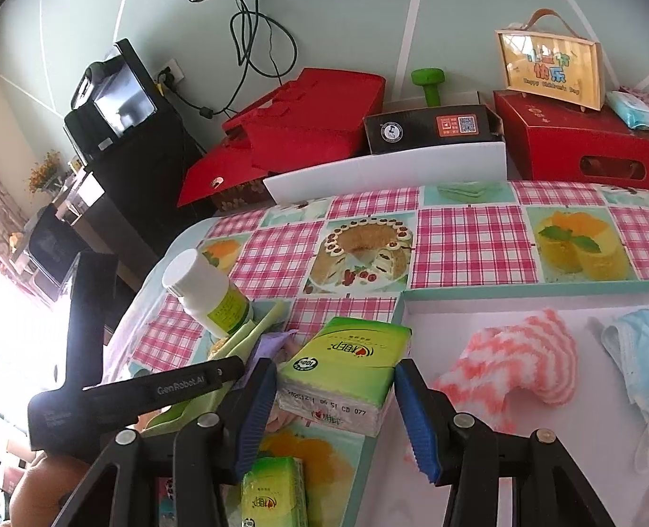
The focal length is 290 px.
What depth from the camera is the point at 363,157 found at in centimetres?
41.6

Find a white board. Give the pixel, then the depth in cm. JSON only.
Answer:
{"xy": [389, 173], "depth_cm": 41.2}

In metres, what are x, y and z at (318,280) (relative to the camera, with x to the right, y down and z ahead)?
(-0.007, 0.018, 0.317)

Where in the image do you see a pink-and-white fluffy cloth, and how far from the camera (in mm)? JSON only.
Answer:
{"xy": [516, 361], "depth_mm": 124}

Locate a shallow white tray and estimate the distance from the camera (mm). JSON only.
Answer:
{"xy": [540, 291], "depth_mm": 176}

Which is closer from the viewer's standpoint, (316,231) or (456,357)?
(456,357)

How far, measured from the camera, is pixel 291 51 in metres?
0.569

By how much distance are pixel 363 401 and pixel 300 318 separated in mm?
197

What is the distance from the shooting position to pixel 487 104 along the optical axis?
19.99 inches

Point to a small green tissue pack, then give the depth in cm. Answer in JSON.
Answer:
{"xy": [275, 498], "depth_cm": 14.6}

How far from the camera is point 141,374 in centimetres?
31.8

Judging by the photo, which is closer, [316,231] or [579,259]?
[579,259]

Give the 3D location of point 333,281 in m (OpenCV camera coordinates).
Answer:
(0.009, 0.019, 0.307)

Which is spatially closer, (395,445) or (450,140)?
(395,445)

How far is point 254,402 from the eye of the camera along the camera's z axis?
84 mm

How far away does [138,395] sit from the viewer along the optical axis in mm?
109

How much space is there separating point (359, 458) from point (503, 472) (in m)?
0.113

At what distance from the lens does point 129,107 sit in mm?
661

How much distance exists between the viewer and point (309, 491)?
0.164 m

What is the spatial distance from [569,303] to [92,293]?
0.322m

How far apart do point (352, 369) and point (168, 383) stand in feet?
0.313
